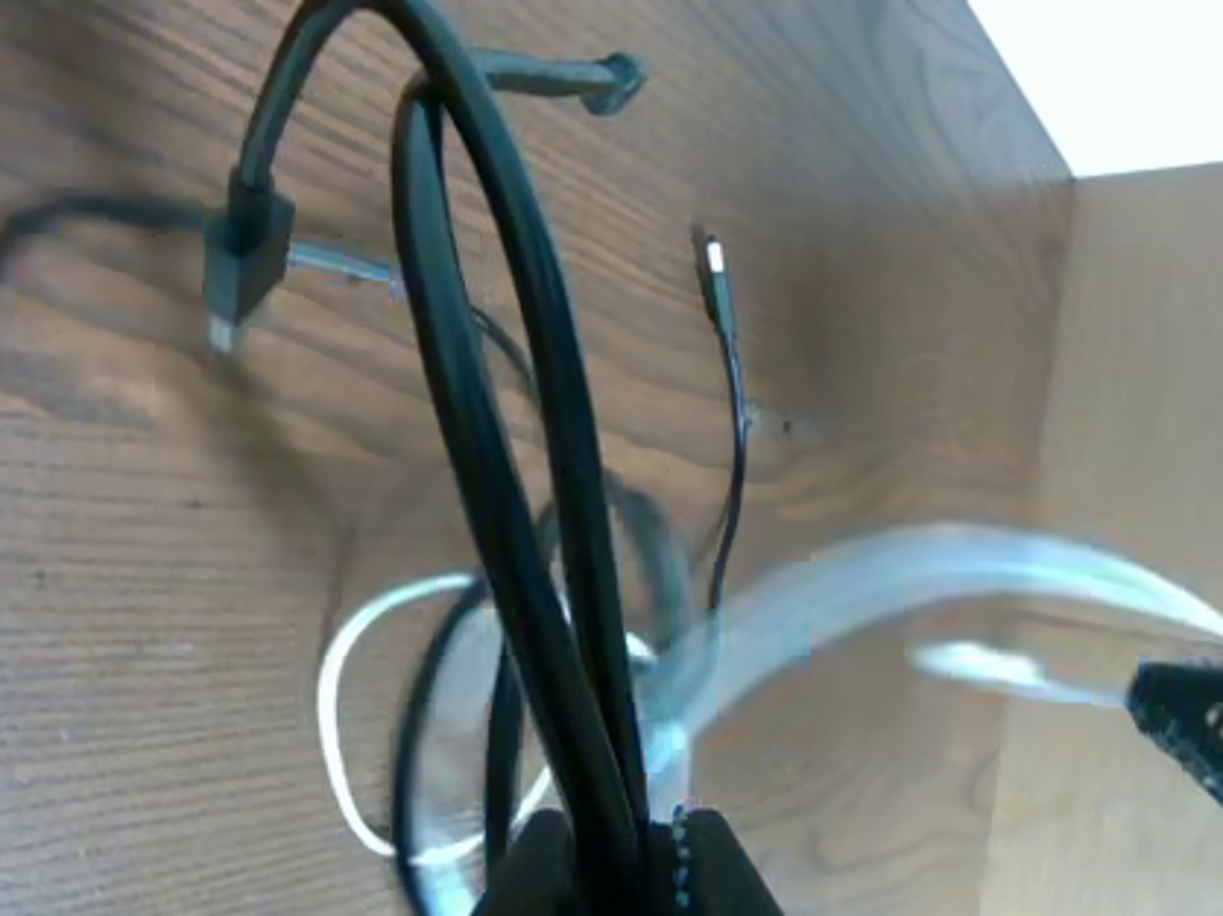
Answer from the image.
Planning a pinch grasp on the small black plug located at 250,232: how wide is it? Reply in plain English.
Probably around 20 millimetres.
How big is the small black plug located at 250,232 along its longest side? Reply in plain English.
It's 41 millimetres long.
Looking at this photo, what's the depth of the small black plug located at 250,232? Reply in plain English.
The depth is 240 millimetres.
